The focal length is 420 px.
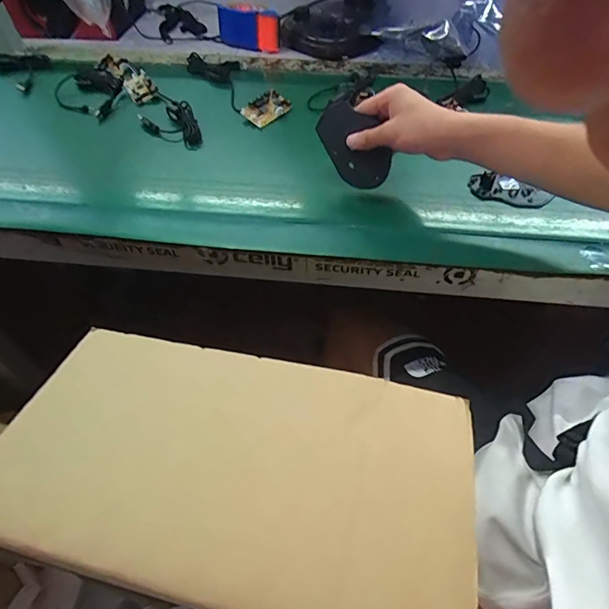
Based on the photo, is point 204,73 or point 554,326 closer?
point 554,326

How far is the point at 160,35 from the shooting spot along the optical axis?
0.874 m

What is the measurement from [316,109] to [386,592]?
2.121 ft

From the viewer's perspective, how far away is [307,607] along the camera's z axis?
0.234 metres

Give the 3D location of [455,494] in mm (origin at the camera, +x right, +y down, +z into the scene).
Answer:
(99, 125, 277)

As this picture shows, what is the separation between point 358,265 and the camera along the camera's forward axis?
0.480 metres

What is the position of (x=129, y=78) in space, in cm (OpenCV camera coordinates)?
(-30.4, -39.3, 73.6)

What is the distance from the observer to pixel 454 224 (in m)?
0.513

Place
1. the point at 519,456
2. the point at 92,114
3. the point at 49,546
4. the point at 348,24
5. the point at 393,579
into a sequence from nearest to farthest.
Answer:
the point at 393,579
the point at 49,546
the point at 519,456
the point at 92,114
the point at 348,24

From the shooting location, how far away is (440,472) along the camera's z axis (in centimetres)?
28.9

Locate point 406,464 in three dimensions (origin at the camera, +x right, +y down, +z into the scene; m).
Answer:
(0.071, 0.112, 0.294)

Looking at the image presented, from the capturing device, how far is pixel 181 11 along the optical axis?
3.121ft

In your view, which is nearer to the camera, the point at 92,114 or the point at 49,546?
the point at 49,546

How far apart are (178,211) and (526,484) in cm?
49.5

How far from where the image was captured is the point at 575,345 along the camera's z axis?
557 millimetres

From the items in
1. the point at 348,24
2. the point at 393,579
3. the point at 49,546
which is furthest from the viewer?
the point at 348,24

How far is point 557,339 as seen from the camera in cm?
56.8

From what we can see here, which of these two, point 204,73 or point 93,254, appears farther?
point 204,73

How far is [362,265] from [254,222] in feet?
0.468

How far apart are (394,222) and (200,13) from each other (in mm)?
789

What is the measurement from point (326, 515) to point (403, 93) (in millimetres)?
441

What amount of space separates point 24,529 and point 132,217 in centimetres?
34.3

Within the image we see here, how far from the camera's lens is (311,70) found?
0.778m
